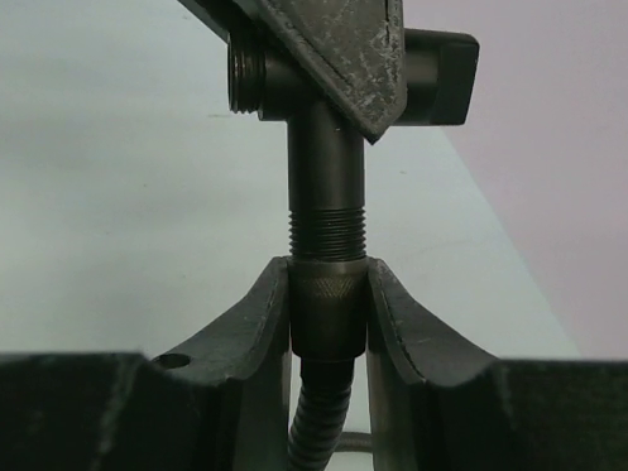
closer to camera: the threaded stem at pixel (329, 227) or the surface at (199, 306)?
the threaded stem at pixel (329, 227)

Which has the larger distance to the camera, the surface at (262, 258) or the hose at pixel (310, 431)?
the surface at (262, 258)

depth from camera for the surface at (102, 221)
In millimetres, please. A rough figure will do.
362 millimeters

Work out how far the surface at (403, 359) is from the camera's viewpoint. In millimetres, please. A rough figure will do.
77 millimeters

How far is the threaded stem at pixel (329, 227) away from the hose at pixel (310, 431) in millimetres? A rough figure will do.
54 millimeters

